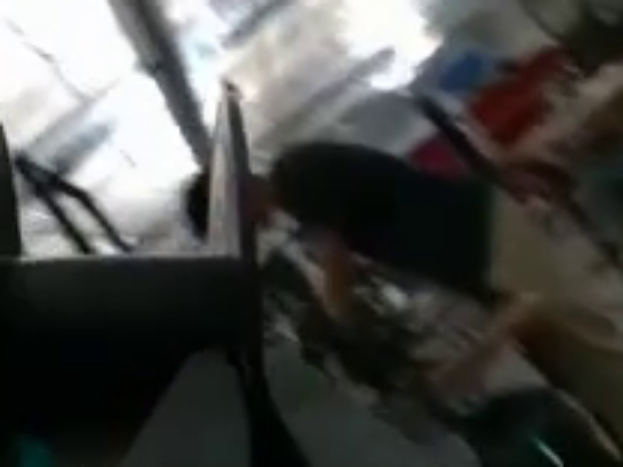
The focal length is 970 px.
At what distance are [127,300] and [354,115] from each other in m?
5.232

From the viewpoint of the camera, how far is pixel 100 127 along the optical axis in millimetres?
4949

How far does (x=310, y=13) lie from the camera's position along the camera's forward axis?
17.213ft

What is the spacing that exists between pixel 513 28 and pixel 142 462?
18.393 ft

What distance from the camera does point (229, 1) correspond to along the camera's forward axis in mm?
5149

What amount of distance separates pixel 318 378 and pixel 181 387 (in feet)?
0.046

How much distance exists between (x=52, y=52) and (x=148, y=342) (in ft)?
14.069

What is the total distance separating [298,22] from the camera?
206.34 inches

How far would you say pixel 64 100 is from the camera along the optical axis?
464.3 centimetres

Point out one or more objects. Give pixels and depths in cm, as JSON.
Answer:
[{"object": "black spool", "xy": [100, 306], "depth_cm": 11.4}]

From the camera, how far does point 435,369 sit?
2.242m

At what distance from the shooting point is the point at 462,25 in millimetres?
5430

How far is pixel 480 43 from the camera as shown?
17.941ft

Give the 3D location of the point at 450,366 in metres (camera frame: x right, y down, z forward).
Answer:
(0.295, 0.294, 2.226)

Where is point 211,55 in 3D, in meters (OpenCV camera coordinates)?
(-0.552, -0.955, 5.184)
